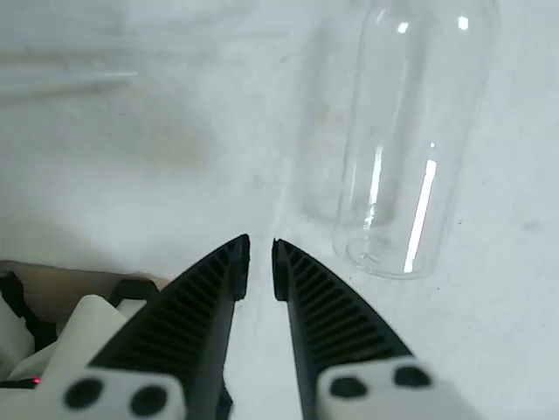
does the spot at pixel [485, 45] exceed 70 millimeters in distance from the camera
yep
Can you tell me whether the spot at pixel [252, 281] or the spot at pixel [77, 157] is closer to the camera? Use a full sentence.
Looking at the spot at pixel [252, 281] and the spot at pixel [77, 157], what sits nearer the lens is the spot at pixel [77, 157].
Kindly provide the distance between the spot at pixel [115, 115] and the spot at pixel [485, 45]. Use a full sentence.
The distance of the spot at pixel [115, 115] from the spot at pixel [485, 45] is about 145 millimeters.
depth of the spot at pixel [115, 115]
Use a full sentence.
The scene depth at the spot at pixel [115, 115] is 146 millimeters.
How far from the camera would you say the spot at pixel [17, 313] is? Use a full sentence.
The z-distance from the camera to the spot at pixel [17, 313] is 170 millimeters.
